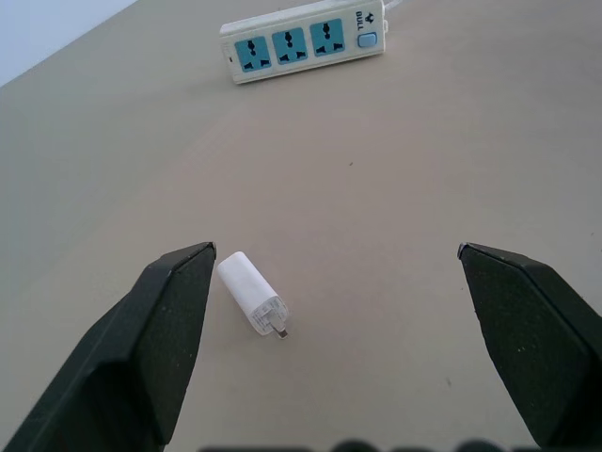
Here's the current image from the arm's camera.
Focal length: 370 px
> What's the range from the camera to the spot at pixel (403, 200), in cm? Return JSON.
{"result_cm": 28}
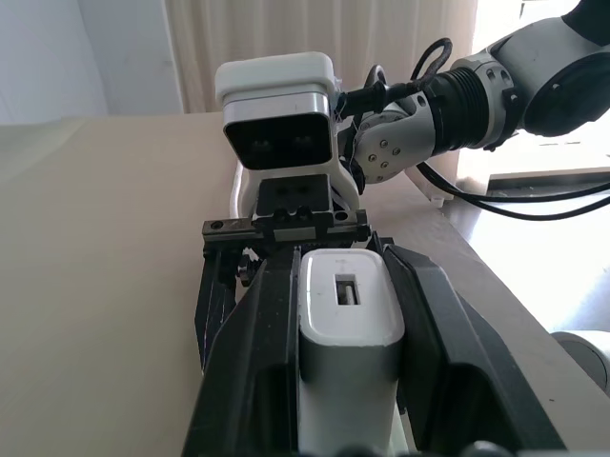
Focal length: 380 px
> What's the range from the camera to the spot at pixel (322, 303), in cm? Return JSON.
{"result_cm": 8}
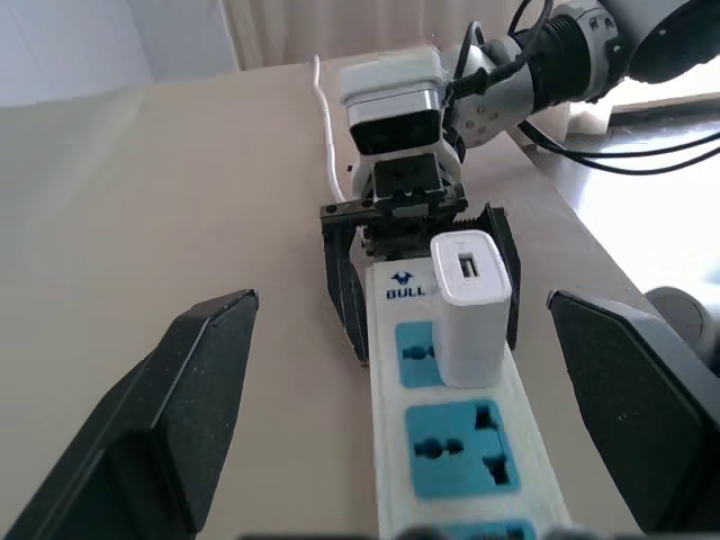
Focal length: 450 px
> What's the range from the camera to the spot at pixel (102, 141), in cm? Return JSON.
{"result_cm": 50}
